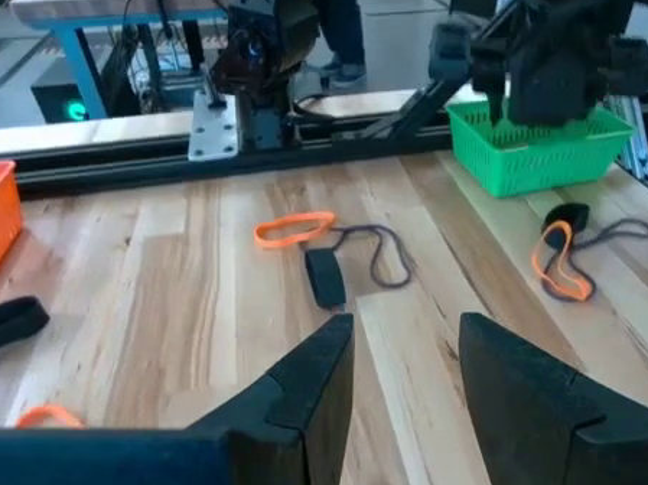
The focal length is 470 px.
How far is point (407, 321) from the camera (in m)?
0.33
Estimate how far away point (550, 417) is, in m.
0.07
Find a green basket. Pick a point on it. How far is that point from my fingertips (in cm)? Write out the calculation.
Where the fingertips would meet: at (412, 336), depth ≈ 11.0 cm
Green basket: at (521, 159), depth ≈ 41.9 cm
Forward = object depth − fingertip depth = 41.9 − 11.0 = 30.9 cm
Right of the fingertips ≈ 12.6 cm
Down from the fingertips ≈ -10.5 cm
Straight-line distance = √(forward² + right² + down²) = √(30.9² + 12.6² + (-10.5)²) = 35.0 cm
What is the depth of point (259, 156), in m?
0.48
